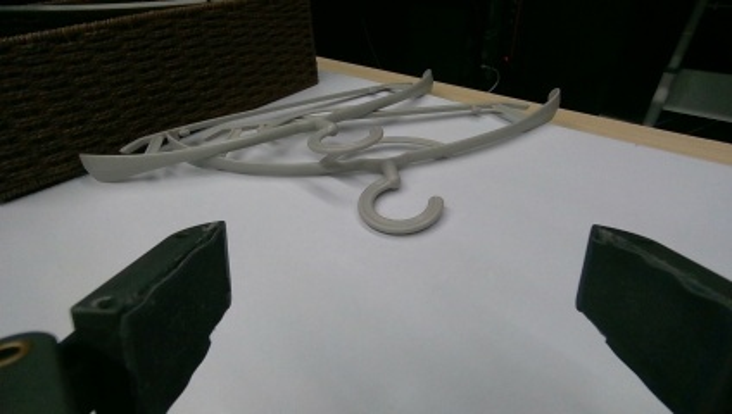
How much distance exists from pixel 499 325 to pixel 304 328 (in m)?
0.109

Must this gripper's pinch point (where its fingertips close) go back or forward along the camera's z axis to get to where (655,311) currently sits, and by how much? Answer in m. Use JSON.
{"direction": "back", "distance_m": 0.044}

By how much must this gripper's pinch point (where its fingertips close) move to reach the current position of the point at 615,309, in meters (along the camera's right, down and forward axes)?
(0.043, 0.015, -0.035)

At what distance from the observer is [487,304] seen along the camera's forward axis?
0.218m

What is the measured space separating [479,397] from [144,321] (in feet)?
0.536

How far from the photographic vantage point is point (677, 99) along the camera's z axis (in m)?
1.294

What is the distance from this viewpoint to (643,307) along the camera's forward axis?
7.0 centimetres

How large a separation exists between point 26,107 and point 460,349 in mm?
398

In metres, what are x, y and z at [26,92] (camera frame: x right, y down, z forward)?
(-0.288, -0.097, 0.318)

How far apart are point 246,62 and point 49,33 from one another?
181 mm

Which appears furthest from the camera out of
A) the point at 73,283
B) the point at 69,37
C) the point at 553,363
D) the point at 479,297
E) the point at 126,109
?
the point at 126,109

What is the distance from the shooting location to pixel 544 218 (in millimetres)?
274

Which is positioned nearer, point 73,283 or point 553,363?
point 553,363

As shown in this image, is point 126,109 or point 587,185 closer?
point 587,185

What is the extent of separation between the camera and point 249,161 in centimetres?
35.3

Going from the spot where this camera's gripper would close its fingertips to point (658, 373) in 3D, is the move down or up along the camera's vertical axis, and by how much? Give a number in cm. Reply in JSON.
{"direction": "down", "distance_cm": 2.4}

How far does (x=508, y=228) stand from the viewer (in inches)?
10.54

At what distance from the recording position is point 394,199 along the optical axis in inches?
12.01

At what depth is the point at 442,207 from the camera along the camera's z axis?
11.13 inches

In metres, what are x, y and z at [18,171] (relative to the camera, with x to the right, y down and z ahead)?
(-0.312, -0.031, 0.335)

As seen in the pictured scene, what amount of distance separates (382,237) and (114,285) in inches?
8.42

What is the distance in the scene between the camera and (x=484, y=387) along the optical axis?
0.180m

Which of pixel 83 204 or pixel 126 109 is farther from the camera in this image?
pixel 126 109

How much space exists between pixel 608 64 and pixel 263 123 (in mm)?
1263

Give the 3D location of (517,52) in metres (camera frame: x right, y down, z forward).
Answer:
(0.610, -0.620, 1.502)

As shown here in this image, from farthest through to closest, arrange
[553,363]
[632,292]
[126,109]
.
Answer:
[126,109] → [553,363] → [632,292]

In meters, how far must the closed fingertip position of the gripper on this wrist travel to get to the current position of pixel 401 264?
0.140
